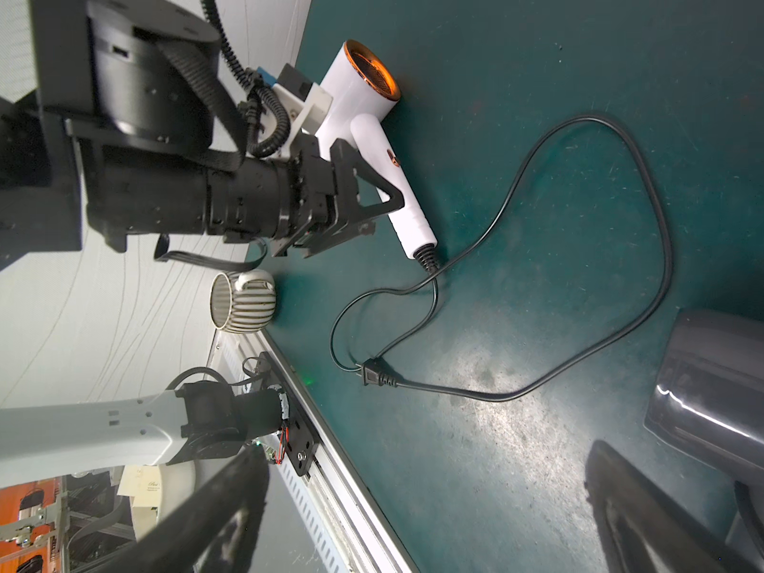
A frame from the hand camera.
The sideways and vertical offset from the gripper's axis to the white hair dryer is 7 centimetres to the left and 10 centimetres up.
Along the gripper's pointing direction, the white hair dryer lies ahead of the fingertips by 33 centimetres.
